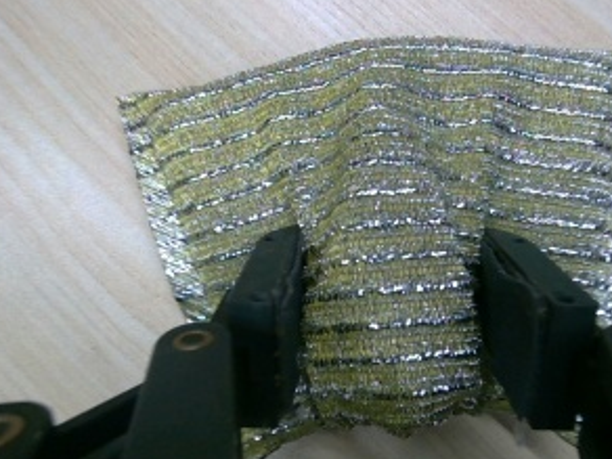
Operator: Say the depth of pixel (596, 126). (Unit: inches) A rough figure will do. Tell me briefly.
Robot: From the lens, pixel (596, 126) is about 4 inches away.
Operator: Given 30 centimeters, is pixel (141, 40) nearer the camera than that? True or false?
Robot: True
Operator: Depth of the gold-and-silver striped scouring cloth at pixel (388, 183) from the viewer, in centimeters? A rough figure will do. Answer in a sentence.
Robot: Looking through the camera, the gold-and-silver striped scouring cloth at pixel (388, 183) is about 9 centimeters away.
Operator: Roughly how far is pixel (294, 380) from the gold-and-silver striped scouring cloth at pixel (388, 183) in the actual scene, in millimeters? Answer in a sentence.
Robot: Going straight from pixel (294, 380) to the gold-and-silver striped scouring cloth at pixel (388, 183) covers 40 millimeters.
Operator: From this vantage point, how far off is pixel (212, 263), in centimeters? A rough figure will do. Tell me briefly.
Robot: The distance between the lens and pixel (212, 263) is 10 centimeters.
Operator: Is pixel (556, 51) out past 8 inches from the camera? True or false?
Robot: False
